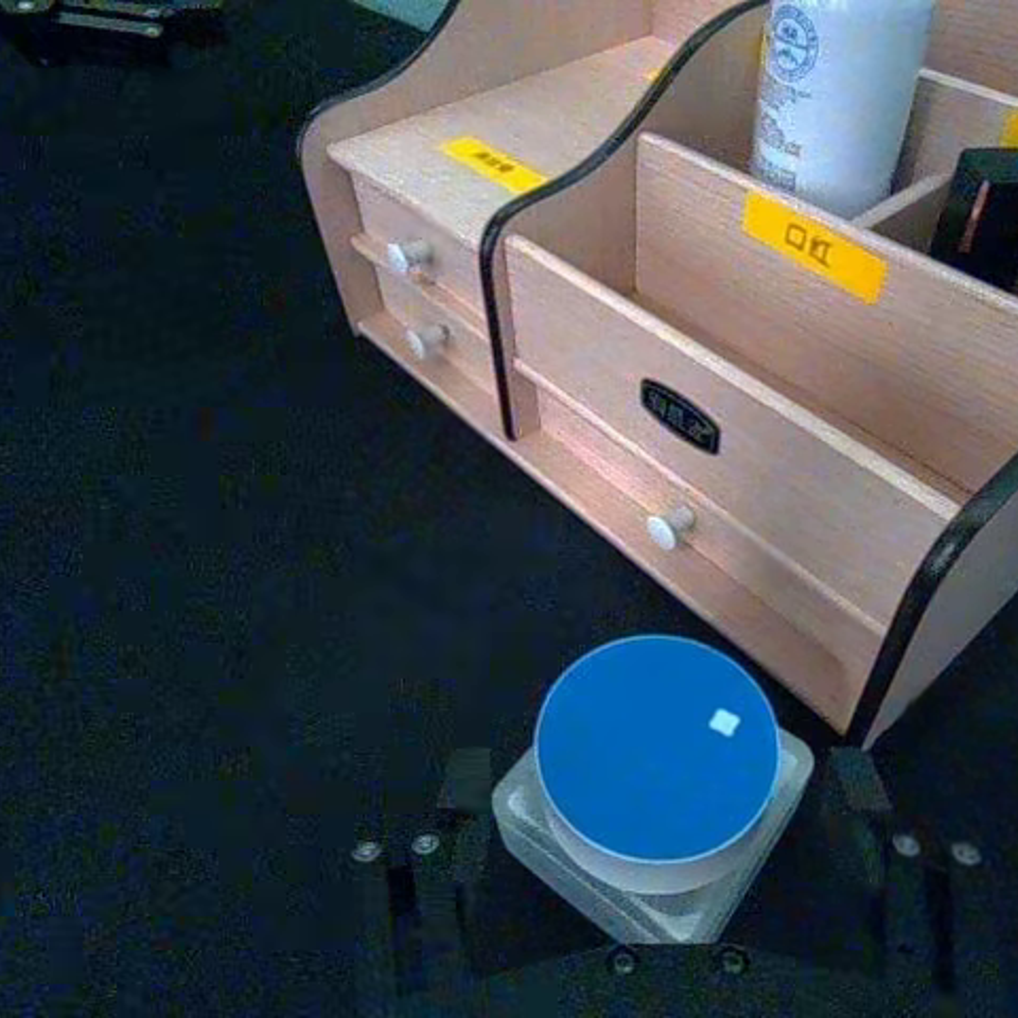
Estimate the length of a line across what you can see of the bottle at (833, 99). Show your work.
Actual size: about 4.2 cm
Endpoints: (762, 88), (908, 112)
Apparent size = sqrt((908 - 762)^2 + (112 - 88)^2) = 148 px
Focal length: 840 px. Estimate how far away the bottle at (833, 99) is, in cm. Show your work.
Distance from the camera = focal length * actual size / apparent size = 840 * 4.2 / 148 = 23.8 cm
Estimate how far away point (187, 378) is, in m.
0.35
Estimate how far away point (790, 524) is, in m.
0.22
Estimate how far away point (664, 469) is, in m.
0.25
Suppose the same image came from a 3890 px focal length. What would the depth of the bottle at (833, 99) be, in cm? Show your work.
Distance from the camera = focal length * actual size / apparent size = 3890 * 4.2 / 148 = 110.4 cm
